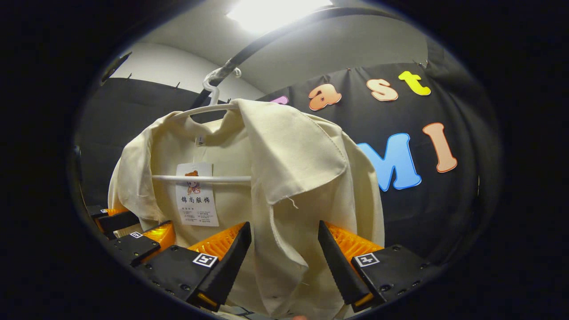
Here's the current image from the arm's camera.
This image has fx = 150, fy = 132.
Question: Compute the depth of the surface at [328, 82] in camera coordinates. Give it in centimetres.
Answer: 82.8 cm

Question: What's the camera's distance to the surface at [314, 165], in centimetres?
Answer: 11.8 cm

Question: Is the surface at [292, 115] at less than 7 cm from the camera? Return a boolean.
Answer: false

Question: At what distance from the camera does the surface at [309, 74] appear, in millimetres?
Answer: 2075 mm

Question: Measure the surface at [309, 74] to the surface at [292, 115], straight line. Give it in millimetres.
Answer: 2660 mm

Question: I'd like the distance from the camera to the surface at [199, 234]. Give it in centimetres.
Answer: 12.2 cm

